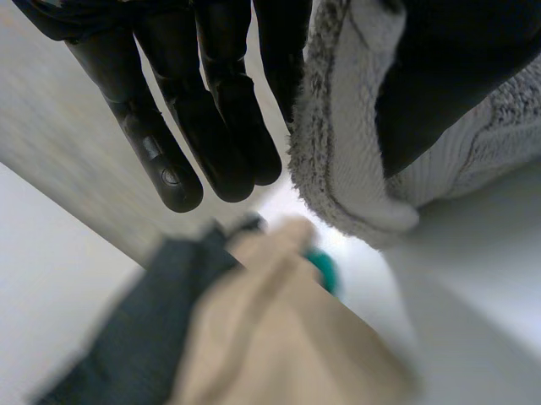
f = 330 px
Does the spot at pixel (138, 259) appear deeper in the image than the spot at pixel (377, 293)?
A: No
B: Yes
B: Yes
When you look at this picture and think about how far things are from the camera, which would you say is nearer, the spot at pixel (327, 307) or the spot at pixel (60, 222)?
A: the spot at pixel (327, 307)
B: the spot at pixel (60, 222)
A: the spot at pixel (327, 307)
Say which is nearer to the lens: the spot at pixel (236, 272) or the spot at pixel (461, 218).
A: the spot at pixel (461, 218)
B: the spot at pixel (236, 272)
A: the spot at pixel (461, 218)
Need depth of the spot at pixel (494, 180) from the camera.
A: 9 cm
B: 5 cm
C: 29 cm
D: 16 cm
C: 29 cm
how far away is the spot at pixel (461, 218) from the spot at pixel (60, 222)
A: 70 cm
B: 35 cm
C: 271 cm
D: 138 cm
A: 70 cm
